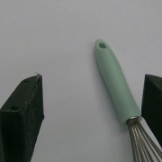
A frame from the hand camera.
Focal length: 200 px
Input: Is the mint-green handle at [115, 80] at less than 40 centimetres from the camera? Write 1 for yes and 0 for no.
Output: 1
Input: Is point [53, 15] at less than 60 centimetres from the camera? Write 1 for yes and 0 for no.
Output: 1
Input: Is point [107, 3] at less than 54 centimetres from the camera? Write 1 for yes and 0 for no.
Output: 1
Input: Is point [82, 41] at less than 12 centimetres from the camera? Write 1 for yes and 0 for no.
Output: 0
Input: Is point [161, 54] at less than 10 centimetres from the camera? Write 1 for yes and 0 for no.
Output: 0
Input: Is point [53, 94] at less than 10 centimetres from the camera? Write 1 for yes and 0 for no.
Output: 0
